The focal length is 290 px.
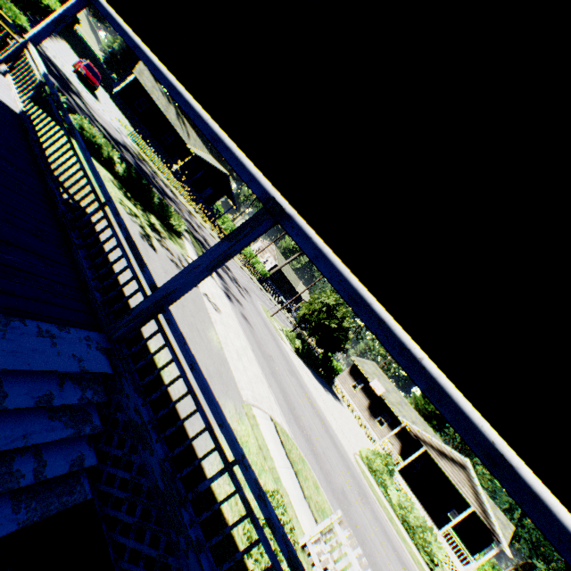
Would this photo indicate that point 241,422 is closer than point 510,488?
No

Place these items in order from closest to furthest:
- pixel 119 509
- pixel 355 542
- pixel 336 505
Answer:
pixel 119 509 → pixel 355 542 → pixel 336 505

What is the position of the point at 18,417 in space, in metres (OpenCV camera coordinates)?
(-2.76, 1.36, 2.95)

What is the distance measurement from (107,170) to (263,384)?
12896 mm

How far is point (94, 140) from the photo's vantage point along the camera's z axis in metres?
13.4

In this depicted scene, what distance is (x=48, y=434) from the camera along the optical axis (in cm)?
309

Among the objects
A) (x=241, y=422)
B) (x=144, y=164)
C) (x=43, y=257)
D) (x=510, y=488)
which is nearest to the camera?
(x=510, y=488)

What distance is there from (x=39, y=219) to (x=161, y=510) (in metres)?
4.99

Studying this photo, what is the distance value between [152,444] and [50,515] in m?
1.08

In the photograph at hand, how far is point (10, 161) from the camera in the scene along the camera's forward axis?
17.6ft

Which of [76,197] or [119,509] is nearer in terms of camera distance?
[119,509]

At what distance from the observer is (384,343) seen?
341 centimetres

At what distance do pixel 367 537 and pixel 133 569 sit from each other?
11.7 metres

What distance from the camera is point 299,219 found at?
424cm

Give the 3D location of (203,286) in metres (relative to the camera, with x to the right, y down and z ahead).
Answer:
(-4.36, 0.07, 15.23)

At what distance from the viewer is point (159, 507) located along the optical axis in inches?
136

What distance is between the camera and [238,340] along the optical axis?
14.0 m

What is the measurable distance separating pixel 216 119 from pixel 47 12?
42.8 meters

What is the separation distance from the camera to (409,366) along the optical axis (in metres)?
3.27

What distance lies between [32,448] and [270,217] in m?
3.90

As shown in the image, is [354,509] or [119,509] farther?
[354,509]

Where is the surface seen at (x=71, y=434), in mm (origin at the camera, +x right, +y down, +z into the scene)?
(-2481, 1725, 3314)

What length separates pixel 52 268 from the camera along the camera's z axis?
4414 millimetres
